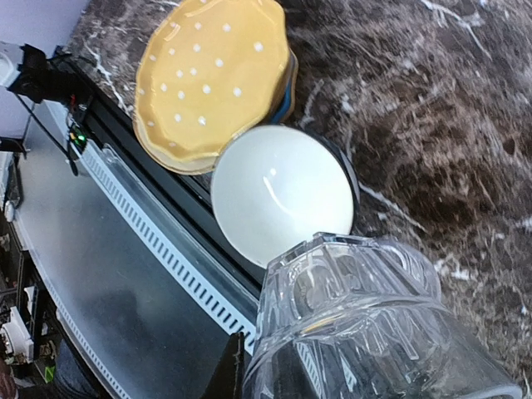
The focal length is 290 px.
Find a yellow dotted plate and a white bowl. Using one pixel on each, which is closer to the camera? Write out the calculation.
Yellow dotted plate: at (213, 66), depth ≈ 26.1 cm
White bowl: at (281, 189), depth ≈ 20.0 cm
Compare the depths: 20.0 < 26.1
Answer: white bowl
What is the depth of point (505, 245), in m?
0.204
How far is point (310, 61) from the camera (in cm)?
28.0
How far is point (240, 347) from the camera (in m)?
0.081
